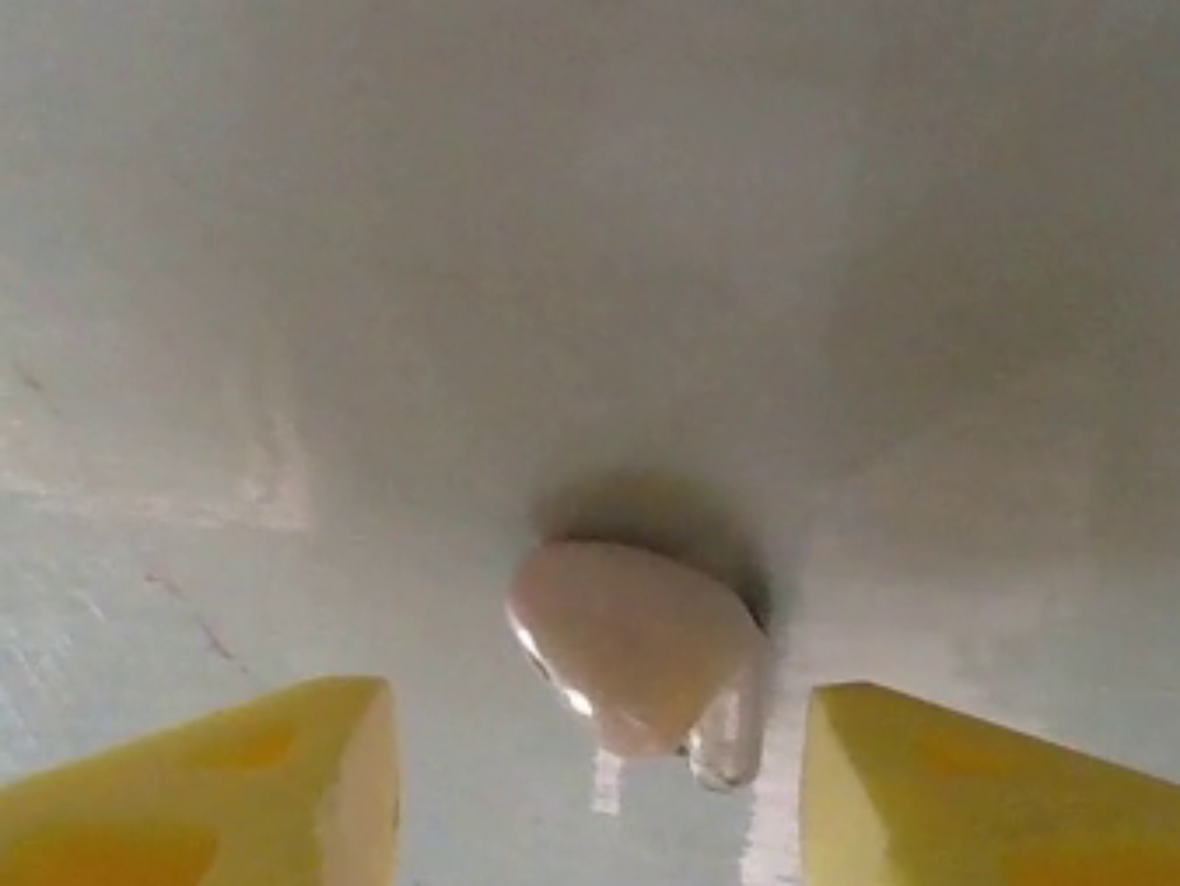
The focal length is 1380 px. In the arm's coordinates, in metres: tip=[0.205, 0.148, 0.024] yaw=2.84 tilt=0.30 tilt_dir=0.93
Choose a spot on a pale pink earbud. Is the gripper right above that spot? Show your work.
Pale pink earbud: pixel (642, 646)
Spot straight below the gripper: (605, 707)
Gap right in the image ≈ 0.002 m
Gap up in the image ≈ 0.004 m
Image right, in the arm's axes = (cos(yaw), sin(yaw)) = (cos(2.84), sin(2.84)) = (-0.955, 0.297)
Image up, in the arm's axes = (-sin(yaw), cos(yaw)) = (-0.297, -0.955)
Move = gap right × image right + gap up × image up = 0.002 × (-0.955, 0.297) + 0.004 × (-0.297, -0.955) = (-0.003, -0.003) m
Target = tip + move = (0.205, 0.148) + (-0.003, -0.003) = (0.202, 0.145) m
Length of the move = √((-0.003)² + (-0.003)²) = 0.004 m
Lined up (within 0.02 m)? 0.004 < 0.02, so yes
